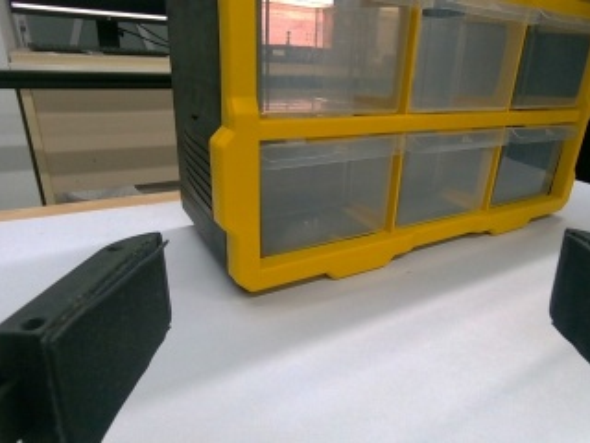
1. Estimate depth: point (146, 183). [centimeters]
About 136.3 cm
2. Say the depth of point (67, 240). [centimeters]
About 35.6 cm
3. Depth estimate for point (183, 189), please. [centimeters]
About 35.8 cm
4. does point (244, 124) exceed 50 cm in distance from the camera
No
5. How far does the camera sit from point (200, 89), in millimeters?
About 269 mm
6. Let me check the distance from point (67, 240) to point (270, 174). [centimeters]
About 20.9 cm
